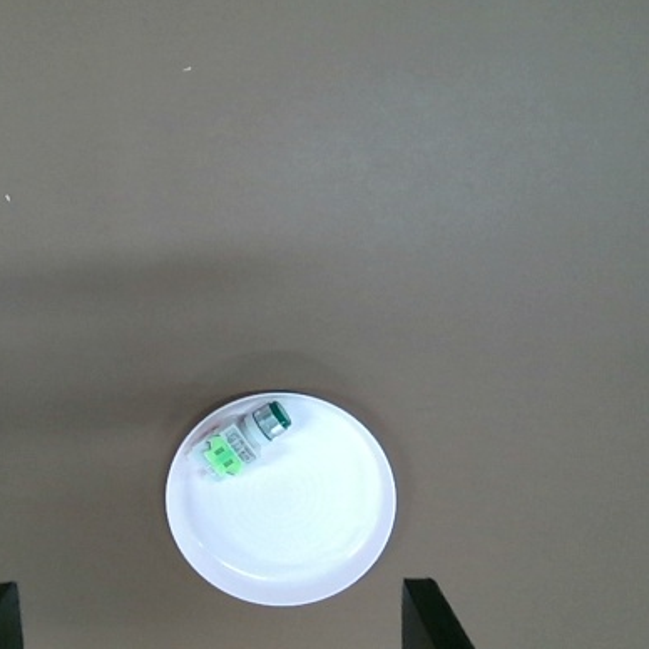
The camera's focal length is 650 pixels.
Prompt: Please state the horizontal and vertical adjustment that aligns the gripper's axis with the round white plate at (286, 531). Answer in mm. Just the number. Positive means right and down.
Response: (+41, +128)

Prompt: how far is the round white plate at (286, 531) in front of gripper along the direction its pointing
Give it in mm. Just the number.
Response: 363

